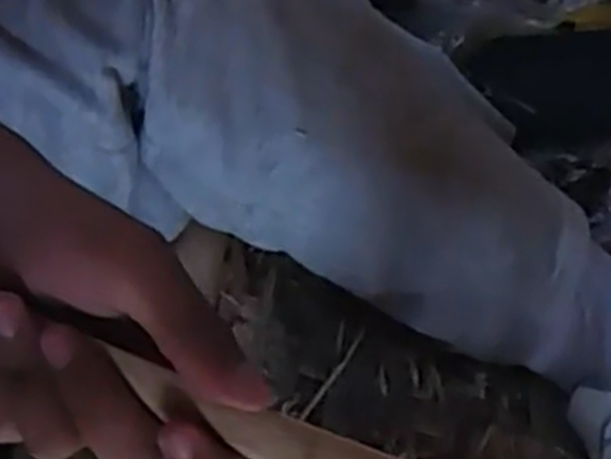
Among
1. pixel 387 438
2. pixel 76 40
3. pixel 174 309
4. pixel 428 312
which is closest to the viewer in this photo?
pixel 174 309

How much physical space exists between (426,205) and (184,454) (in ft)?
0.977

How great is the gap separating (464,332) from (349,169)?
13.7cm

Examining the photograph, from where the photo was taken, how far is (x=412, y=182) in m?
0.569

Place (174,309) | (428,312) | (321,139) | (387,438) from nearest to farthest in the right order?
(174,309) < (321,139) < (428,312) < (387,438)

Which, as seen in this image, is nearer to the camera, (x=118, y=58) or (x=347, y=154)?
(x=118, y=58)

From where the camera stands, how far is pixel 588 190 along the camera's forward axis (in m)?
0.701

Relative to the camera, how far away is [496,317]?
60.7 cm

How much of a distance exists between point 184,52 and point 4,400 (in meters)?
0.258

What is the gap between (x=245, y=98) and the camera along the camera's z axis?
539 millimetres

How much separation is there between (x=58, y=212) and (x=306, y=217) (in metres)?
0.261

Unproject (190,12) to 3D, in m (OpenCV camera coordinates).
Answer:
(-0.060, -0.114, 0.524)

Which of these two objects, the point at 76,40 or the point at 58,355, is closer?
the point at 58,355

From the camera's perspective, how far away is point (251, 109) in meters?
0.540

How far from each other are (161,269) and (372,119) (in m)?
0.272

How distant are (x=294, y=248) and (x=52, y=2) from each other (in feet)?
0.674

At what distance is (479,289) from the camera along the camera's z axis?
0.599m

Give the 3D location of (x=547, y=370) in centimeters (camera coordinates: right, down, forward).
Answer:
(15.6, 9.1, 63.4)

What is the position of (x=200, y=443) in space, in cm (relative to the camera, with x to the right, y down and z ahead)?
(-3.3, 6.7, 31.2)

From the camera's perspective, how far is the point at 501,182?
0.582 meters

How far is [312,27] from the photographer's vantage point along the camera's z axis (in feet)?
1.805

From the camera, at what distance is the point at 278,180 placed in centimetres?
56.2

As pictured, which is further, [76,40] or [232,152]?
[232,152]
